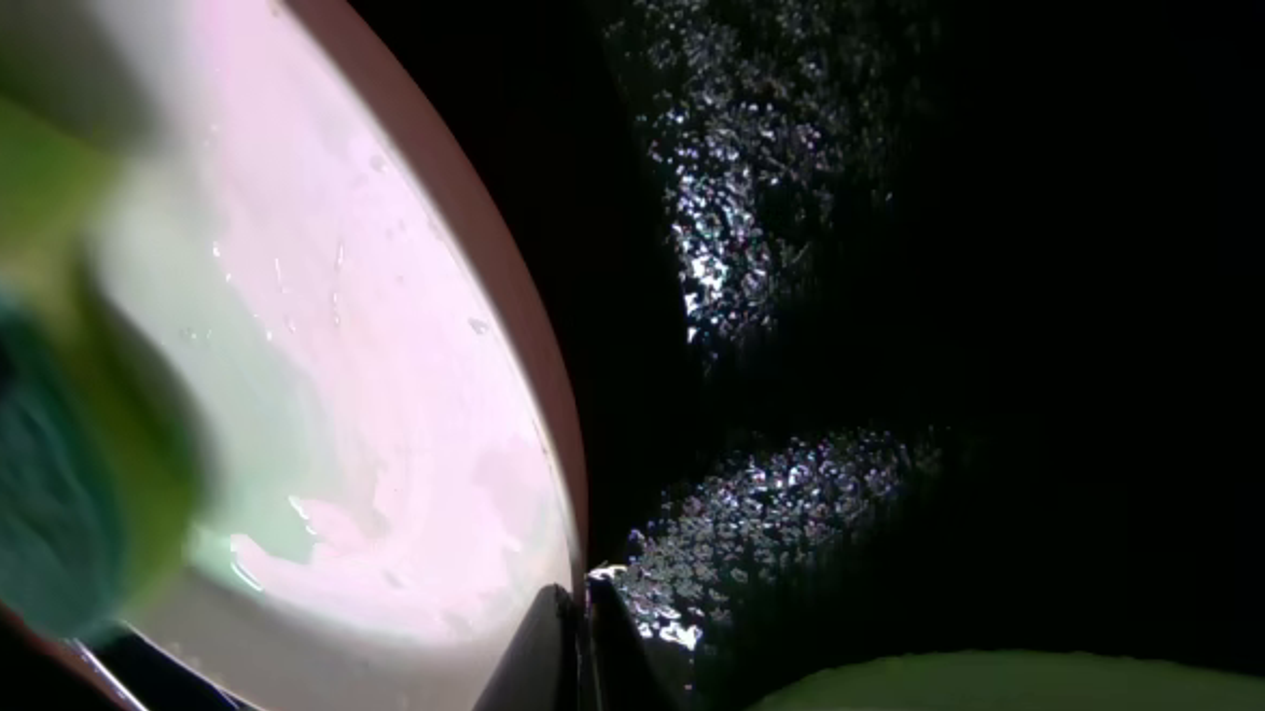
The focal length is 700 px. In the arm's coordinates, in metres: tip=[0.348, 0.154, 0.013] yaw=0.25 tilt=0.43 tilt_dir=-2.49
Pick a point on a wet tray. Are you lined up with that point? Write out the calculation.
Wet tray: pixel (921, 257)
Going straight down, the gripper lands at: (627, 524)
Gap right in the image ≈ 0.031 m
Gap up in the image ≈ 0.051 m
Image right, in the arm's axes = (cos(yaw), sin(yaw)) = (cos(0.25), sin(0.25)) = (0.969, 0.247)
Image up, in the arm's axes = (-sin(yaw), cos(yaw)) = (-0.247, 0.969)
Move = gap right × image right + gap up × image up = 0.031 × (0.969, 0.247) + 0.051 × (-0.247, 0.969) = (0.017, 0.057) m
Target = tip + move = (0.348, 0.154) + (0.017, 0.057) = (0.365, 0.211) m
Length of the move = √(0.017² + 0.057²) = 0.059 m
Lined up (within 0.02 m)? 0.059 ≥ 0.02, so no
